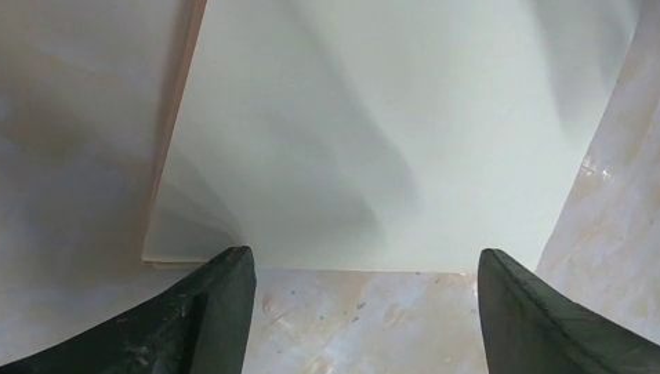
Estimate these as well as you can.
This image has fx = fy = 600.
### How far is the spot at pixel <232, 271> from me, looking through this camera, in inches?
The spot at pixel <232, 271> is at a depth of 5.3 inches.

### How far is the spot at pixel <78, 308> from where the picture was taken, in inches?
The distance between the lens and the spot at pixel <78, 308> is 5.4 inches.

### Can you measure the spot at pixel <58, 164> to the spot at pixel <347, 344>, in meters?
Measured point to point, the spot at pixel <58, 164> and the spot at pixel <347, 344> are 0.100 meters apart.

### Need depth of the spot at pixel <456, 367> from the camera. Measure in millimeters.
The distance between the lens and the spot at pixel <456, 367> is 217 millimeters.

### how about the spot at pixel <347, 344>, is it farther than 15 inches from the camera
no

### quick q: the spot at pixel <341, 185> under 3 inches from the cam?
no

